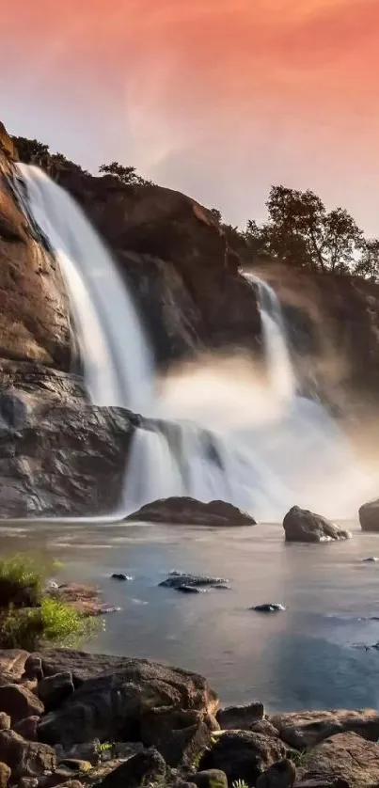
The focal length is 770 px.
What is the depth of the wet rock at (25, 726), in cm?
695.7
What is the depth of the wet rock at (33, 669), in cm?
851.6
